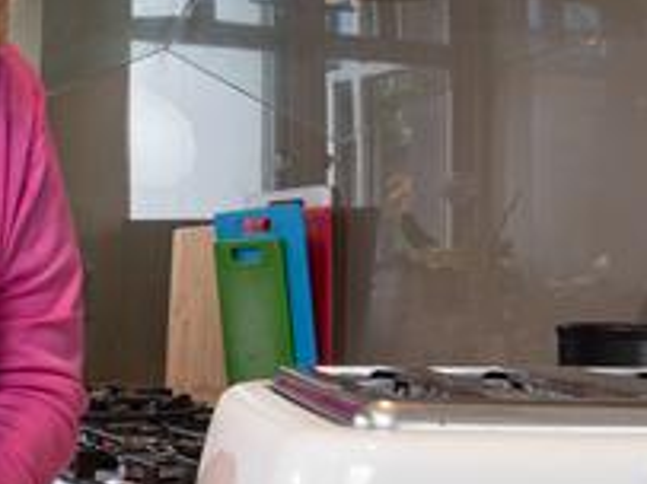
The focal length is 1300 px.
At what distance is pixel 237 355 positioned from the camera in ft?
6.55

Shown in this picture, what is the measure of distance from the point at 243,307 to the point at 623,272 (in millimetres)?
776

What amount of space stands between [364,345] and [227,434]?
3.95ft

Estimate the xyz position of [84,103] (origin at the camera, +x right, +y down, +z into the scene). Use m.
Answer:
(-0.53, -0.31, 2.86)

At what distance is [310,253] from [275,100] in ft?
0.96

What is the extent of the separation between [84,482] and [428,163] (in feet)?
1.83

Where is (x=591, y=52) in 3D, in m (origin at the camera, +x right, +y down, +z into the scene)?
(0.26, -0.19, 1.34)

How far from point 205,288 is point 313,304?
48 cm

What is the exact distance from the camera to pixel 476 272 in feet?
4.96

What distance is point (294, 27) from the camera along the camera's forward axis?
1948 millimetres

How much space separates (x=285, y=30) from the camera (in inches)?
77.8

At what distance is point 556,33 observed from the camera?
140cm

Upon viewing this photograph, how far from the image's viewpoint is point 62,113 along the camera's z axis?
3.00 meters

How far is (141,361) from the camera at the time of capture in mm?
2620

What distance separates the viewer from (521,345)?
1.44 m

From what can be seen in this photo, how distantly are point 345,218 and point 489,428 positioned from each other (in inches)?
52.4

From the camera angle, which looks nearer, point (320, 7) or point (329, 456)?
point (329, 456)

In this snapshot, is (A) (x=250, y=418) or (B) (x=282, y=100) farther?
(B) (x=282, y=100)

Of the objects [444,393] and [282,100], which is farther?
[282,100]

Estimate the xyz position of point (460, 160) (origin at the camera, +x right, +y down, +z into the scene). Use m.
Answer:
(0.15, -0.09, 1.55)

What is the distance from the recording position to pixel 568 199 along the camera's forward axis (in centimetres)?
137
